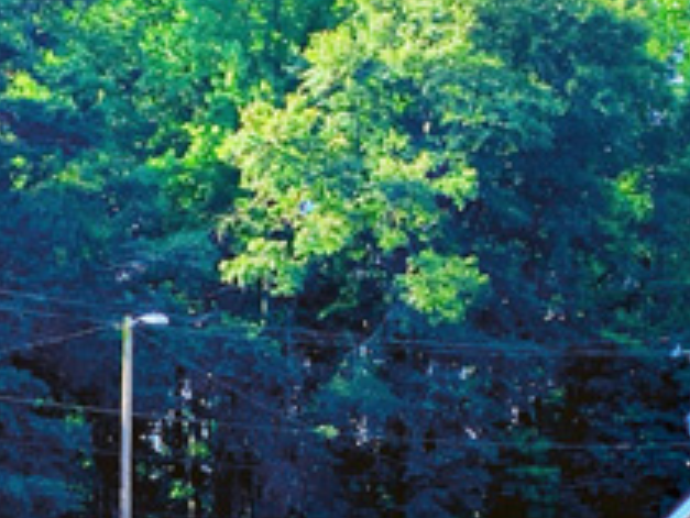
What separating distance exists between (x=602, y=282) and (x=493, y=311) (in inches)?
292

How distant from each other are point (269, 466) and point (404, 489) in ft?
15.3

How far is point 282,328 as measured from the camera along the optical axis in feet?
214

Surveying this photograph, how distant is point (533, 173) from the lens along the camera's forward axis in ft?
220

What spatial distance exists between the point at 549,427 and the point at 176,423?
11958mm

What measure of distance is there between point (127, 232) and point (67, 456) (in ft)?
20.0

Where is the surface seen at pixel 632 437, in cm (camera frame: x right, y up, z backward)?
(856, -536, -7112)

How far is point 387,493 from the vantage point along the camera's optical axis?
65663mm

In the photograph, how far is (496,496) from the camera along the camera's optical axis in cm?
6933

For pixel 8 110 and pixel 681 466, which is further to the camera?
pixel 681 466

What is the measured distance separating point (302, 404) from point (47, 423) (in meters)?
8.85

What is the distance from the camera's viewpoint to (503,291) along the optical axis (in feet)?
219

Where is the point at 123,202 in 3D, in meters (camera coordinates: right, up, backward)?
(-5.83, 1.49, -61.41)

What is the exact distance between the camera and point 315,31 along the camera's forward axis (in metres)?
73.3

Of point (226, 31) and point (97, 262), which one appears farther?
point (226, 31)

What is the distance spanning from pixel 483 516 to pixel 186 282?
42.4ft

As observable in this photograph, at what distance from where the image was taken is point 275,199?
64.5m

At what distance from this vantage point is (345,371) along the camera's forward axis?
212ft

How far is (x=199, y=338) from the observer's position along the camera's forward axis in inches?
2397

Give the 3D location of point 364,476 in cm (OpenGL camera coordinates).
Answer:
(55, -614, -6598)
